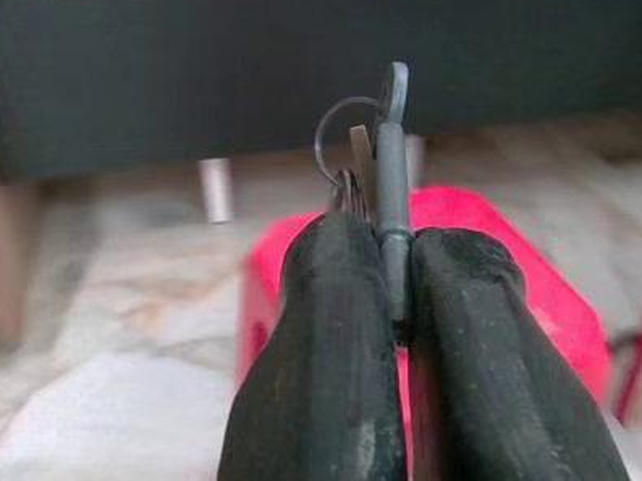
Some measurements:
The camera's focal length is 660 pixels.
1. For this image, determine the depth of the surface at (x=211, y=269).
I'd say 124.9 centimeters.
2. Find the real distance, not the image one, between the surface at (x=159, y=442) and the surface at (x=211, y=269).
Roughly 36.7 centimeters.
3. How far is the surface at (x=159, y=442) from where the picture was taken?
Maybe 97.1 centimeters.
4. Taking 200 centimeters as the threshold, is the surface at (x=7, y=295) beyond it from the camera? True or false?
False
